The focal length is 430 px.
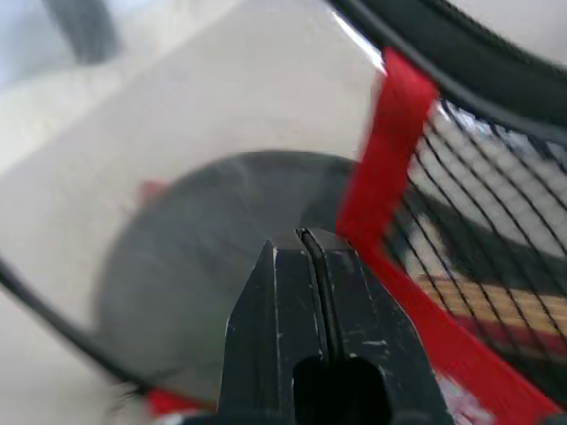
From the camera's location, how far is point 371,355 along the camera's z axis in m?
0.06

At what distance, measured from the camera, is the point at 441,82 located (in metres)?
0.09

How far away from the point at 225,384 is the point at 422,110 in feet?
0.21

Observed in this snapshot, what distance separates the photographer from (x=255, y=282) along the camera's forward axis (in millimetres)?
75

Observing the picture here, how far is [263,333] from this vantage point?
6.4 centimetres

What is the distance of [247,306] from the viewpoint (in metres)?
0.07

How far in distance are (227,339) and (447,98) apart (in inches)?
2.50

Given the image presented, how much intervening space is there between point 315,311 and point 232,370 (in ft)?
0.05

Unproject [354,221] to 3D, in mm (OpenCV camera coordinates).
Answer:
(17, 2, 104)

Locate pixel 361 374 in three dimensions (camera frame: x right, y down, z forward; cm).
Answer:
(1.1, 2.3, 6.1)

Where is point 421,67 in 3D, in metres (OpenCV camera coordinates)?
(0.027, -0.029, 0.086)

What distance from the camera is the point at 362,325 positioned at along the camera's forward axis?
0.213 feet

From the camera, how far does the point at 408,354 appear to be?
0.06 metres

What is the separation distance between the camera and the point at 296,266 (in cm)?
7.4

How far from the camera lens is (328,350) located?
63mm
